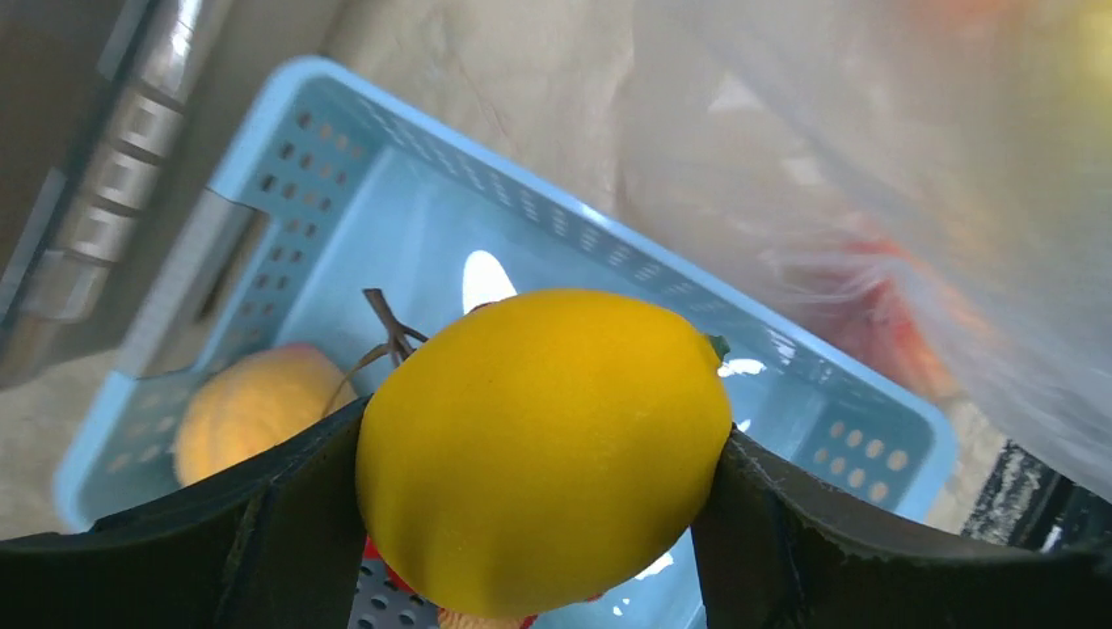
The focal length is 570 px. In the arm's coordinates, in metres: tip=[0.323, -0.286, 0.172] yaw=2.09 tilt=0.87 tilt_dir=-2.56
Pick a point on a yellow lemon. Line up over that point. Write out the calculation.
Yellow lemon: at (544, 446)
Going straight down, the gripper lands at: (534, 411)
Error right in the picture ≈ 0.009 m
Error up in the picture ≈ 0.001 m
Picture right, in the arm's axes = (cos(yaw), sin(yaw)) = (cos(2.09), sin(2.09)) = (-0.496, 0.868)
Picture up, in the arm's axes = (-sin(yaw), cos(yaw)) = (-0.868, -0.496)
Move = error right × picture right + error up × picture up = 0.009 × (-0.496, 0.868) + 0.001 × (-0.868, -0.496) = (-0.005, 0.007) m
Goal = tip + move = (0.323, -0.286) + (-0.005, 0.007) = (0.318, -0.279) m
Length of the move = √((-0.005)² + 0.007²) = 0.009 m
Lined up before moving (within 0.02 m)? 0.009 < 0.02, so yes
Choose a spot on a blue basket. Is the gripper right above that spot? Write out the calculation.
Blue basket: at (551, 210)
Going straight down, the gripper lands at: (534, 411)
Error right in the picture ≈ -0.002 m
Error up in the picture ≈ 0.070 m
Picture right, in the arm's axes = (cos(yaw), sin(yaw)) = (cos(2.09), sin(2.09)) = (-0.496, 0.868)
Picture up, in the arm's axes = (-sin(yaw), cos(yaw)) = (-0.868, -0.496)
Move = error right × picture right + error up × picture up = -0.002 × (-0.496, 0.868) + 0.070 × (-0.868, -0.496) = (-0.060, -0.036) m
Goal = tip + move = (0.323, -0.286) + (-0.060, -0.036) = (0.263, -0.322) m
Length of the move = √((-0.060)² + (-0.036)²) = 0.070 m
Lined up (within 0.02 m)? 0.070 ≥ 0.02, so no
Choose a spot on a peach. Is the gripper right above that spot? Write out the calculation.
Peach: at (248, 405)
Going straight down, the gripper lands at: (534, 411)
Error right in the picture ≈ -0.128 m
Error up in the picture ≈ -0.010 m
Picture right, in the arm's axes = (cos(yaw), sin(yaw)) = (cos(2.09), sin(2.09)) = (-0.496, 0.868)
Picture up, in the arm's axes = (-sin(yaw), cos(yaw)) = (-0.868, -0.496)
Move = error right × picture right + error up × picture up = -0.128 × (-0.496, 0.868) + (-0.010) × (-0.868, -0.496) = (0.072, -0.106) m
Goal = tip + move = (0.323, -0.286) + (0.072, -0.106) = (0.395, -0.392) m
Length of the move = √(0.072² + (-0.106)²) = 0.128 m
Lined up (within 0.02 m)? 0.128 ≥ 0.02, so no
